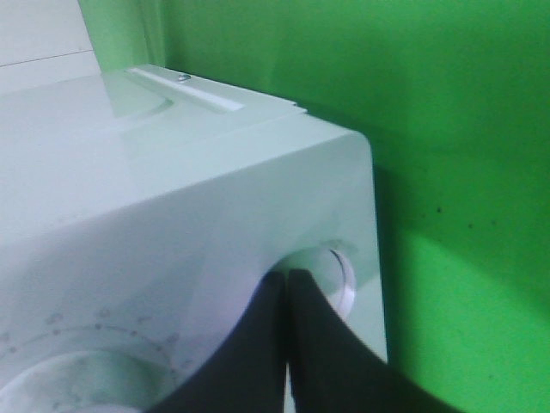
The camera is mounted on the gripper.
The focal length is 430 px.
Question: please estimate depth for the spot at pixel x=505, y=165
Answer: approximately 10.0 centimetres

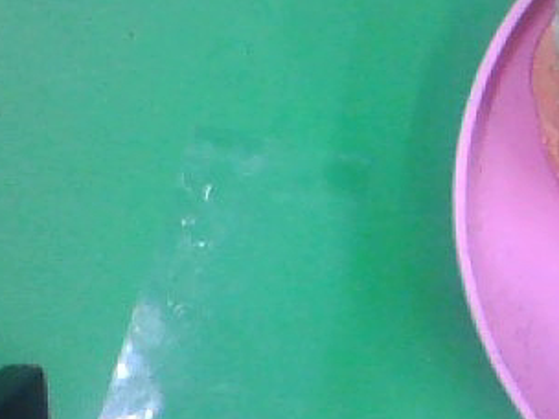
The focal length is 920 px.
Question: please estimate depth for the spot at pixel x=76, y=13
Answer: approximately 27.9 centimetres

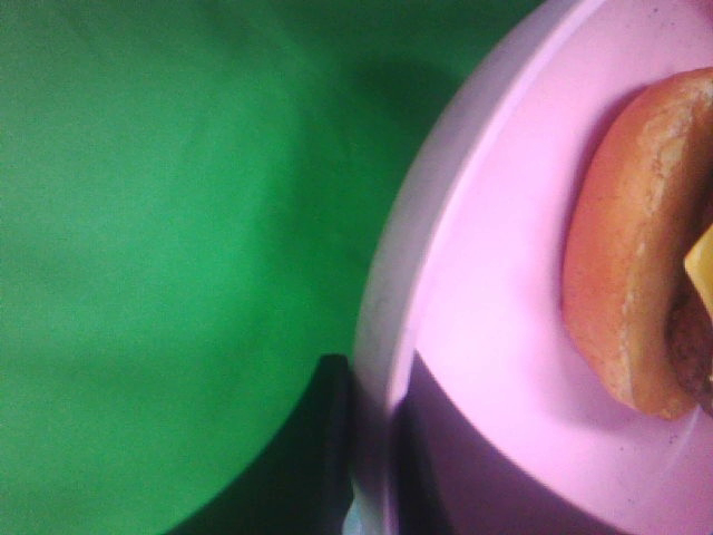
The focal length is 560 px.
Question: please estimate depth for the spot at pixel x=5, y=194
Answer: approximately 14.9 centimetres

